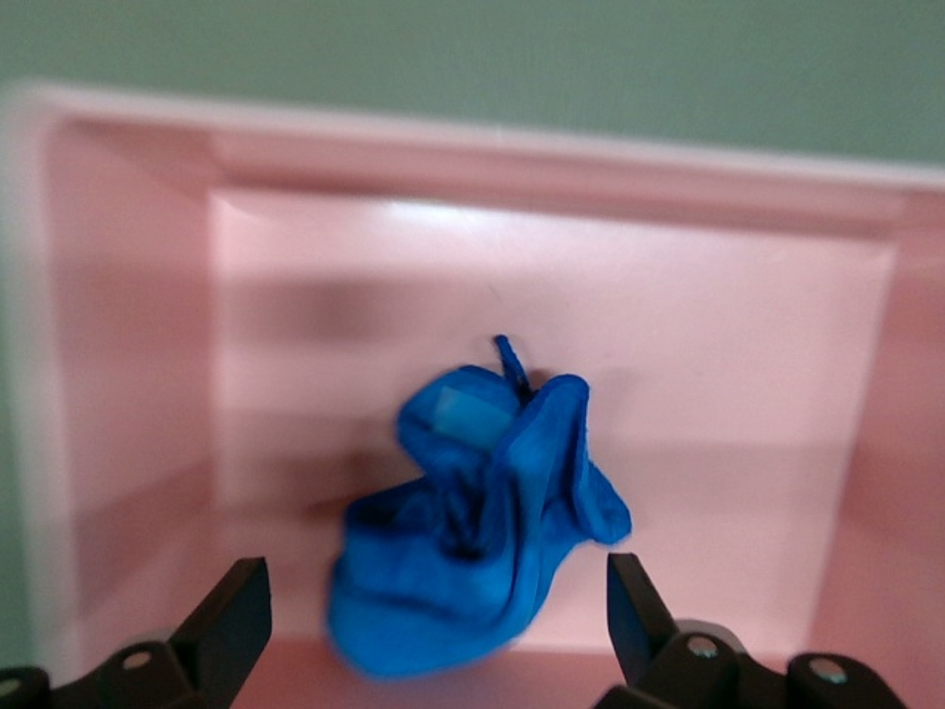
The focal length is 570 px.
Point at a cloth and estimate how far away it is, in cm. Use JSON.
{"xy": [480, 526], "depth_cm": 23.7}
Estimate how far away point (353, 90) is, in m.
0.23
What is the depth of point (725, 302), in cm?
24.8
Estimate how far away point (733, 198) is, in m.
0.22
